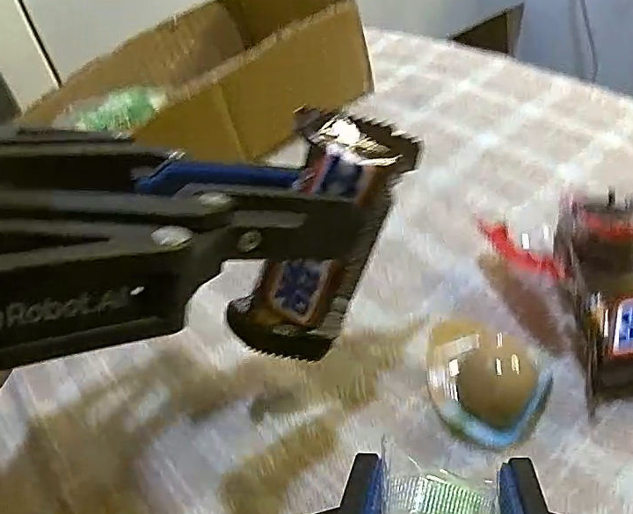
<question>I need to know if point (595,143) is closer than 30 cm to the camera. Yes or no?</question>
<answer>Yes.</answer>
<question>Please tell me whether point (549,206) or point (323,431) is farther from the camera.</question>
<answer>It's point (549,206).</answer>
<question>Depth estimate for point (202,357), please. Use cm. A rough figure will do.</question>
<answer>It's about 22 cm away.</answer>
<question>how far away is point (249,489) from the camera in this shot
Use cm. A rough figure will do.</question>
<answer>Close to 17 cm.</answer>
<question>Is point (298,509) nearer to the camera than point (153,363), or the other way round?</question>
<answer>That's point (298,509).</answer>
